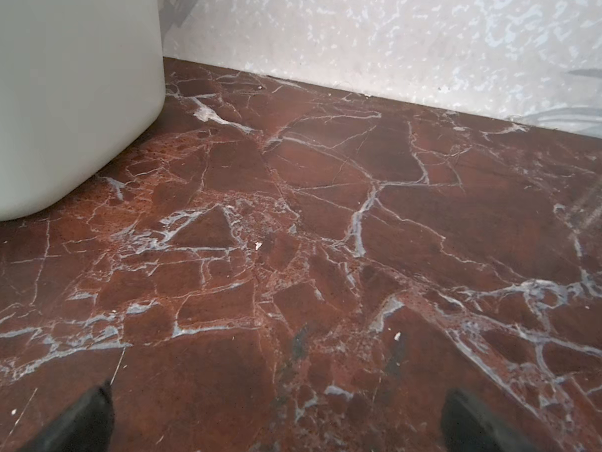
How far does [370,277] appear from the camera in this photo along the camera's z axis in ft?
0.76

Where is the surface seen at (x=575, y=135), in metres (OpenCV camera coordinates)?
(0.292, -0.092, 0.385)

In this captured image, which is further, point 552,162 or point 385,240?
point 552,162

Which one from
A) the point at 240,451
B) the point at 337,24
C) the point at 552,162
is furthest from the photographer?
the point at 337,24

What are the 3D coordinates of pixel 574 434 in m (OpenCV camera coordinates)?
(0.137, 0.098, 0.187)

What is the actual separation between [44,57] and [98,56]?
38mm

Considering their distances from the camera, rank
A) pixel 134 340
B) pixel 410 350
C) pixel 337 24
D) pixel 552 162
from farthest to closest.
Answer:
pixel 337 24, pixel 552 162, pixel 410 350, pixel 134 340

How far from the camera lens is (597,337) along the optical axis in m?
0.23

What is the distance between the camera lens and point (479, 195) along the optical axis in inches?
11.86

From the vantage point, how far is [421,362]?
20.0 centimetres

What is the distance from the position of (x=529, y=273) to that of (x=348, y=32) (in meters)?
0.30

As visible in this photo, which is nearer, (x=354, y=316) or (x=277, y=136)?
(x=354, y=316)

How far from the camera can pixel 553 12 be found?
360 mm

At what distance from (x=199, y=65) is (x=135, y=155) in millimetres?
173

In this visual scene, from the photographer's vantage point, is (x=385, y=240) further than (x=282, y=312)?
Yes

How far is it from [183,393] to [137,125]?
0.20m

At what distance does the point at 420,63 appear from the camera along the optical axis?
41.0cm

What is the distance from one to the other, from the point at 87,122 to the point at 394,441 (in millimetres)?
253

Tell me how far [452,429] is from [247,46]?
435mm

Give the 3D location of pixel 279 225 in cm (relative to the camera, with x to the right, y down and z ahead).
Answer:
(-1.7, -0.1, 25.0)

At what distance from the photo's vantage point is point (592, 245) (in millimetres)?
280

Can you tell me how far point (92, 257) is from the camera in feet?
0.69

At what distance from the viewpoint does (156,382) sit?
6.69 inches
